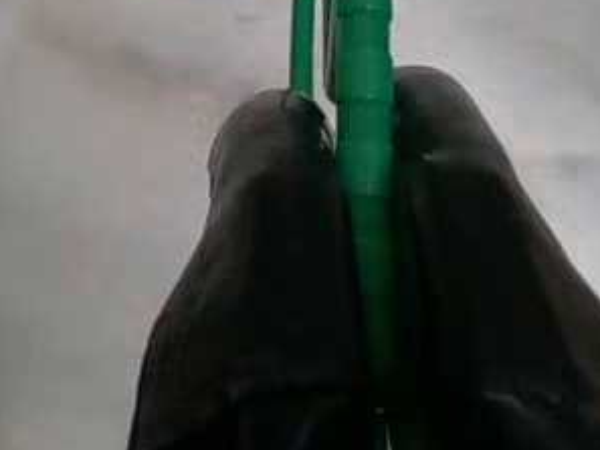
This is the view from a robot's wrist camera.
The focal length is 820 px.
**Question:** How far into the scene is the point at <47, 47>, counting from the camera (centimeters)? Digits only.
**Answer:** 65.5

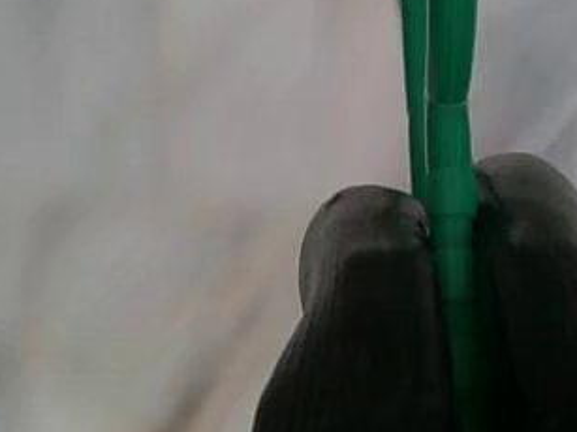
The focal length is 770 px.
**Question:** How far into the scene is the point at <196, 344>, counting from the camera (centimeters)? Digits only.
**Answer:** 66.5

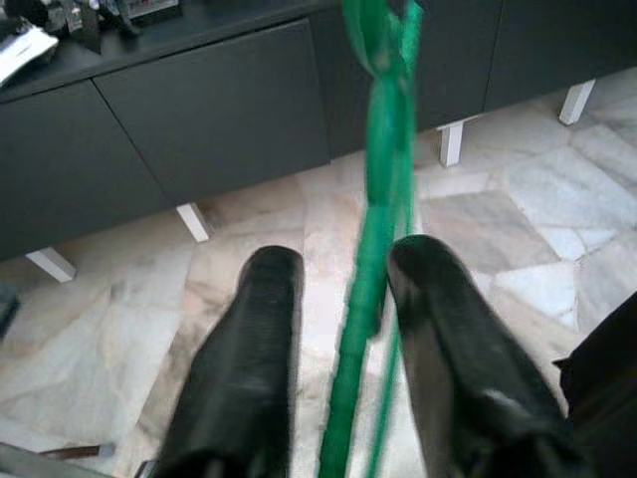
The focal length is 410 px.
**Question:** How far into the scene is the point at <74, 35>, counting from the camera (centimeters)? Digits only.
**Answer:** 70.2

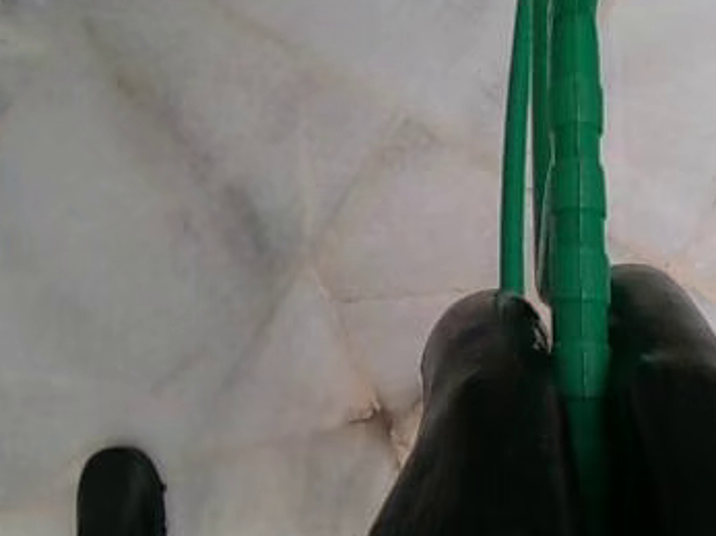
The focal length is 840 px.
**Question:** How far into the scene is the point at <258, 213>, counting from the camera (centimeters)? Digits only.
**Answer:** 69.5

